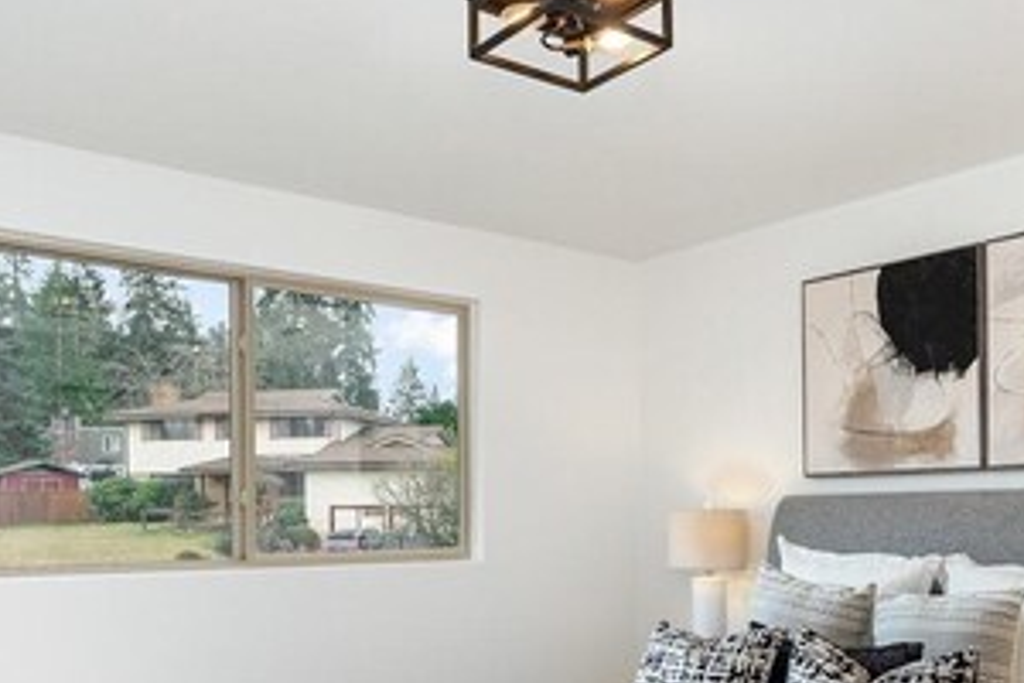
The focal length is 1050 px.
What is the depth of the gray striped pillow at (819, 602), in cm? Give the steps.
Opposite edges: (751, 596), (872, 620)
Actual span ≈ 37.2 cm
Span in pixels = √((872 − 751)² + (620 − 596)²) = 123 px
Depth = focal length × actual span / span in pixels = 1050 × 37.2 / 123 = 317.6 cm
